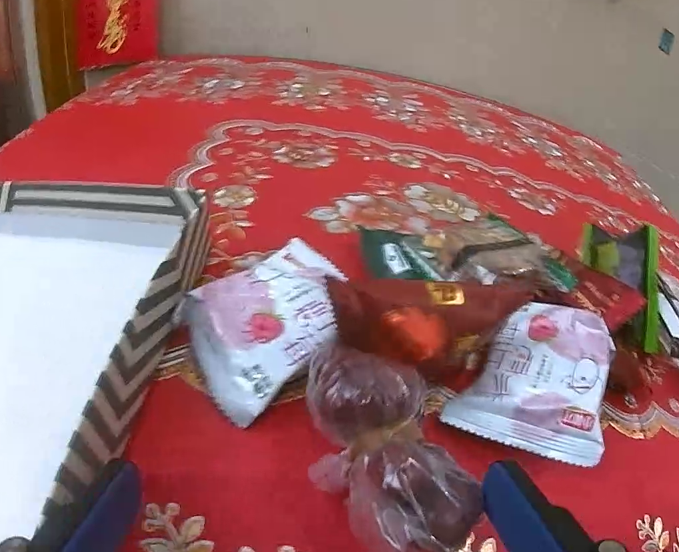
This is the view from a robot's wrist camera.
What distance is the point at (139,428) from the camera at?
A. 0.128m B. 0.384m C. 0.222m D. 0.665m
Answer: A. 0.128m
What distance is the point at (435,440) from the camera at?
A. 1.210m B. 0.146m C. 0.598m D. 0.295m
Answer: B. 0.146m
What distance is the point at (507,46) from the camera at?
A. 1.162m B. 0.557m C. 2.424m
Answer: B. 0.557m
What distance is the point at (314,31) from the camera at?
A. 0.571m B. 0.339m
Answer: A. 0.571m
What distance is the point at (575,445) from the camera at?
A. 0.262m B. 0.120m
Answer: B. 0.120m
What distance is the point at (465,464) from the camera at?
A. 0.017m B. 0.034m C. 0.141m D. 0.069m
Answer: C. 0.141m
